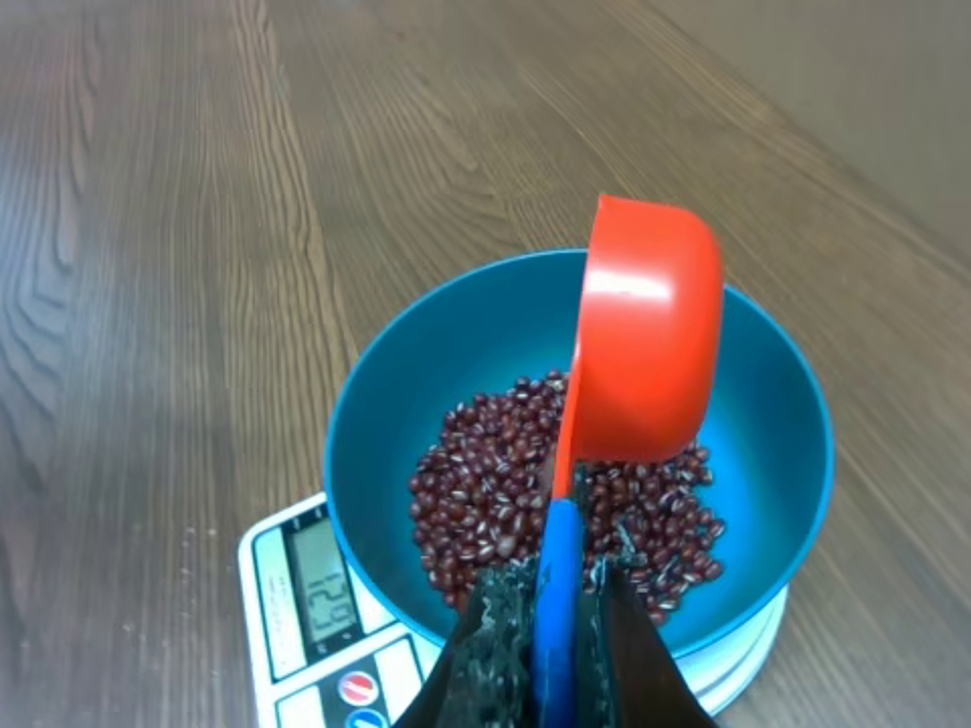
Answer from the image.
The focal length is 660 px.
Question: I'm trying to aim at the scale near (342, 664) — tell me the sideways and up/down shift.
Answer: Left by 91 mm, then down by 140 mm

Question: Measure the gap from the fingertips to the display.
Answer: 217 mm

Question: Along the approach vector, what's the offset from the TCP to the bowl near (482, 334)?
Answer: 191 mm

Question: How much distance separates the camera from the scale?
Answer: 252 mm

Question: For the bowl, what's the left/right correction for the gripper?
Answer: Left by 42 mm

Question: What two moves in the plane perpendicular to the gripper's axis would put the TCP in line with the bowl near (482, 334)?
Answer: Left by 42 mm, then down by 36 mm

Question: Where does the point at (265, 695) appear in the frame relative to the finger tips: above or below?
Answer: Below

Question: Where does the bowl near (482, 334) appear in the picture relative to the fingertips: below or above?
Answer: Above

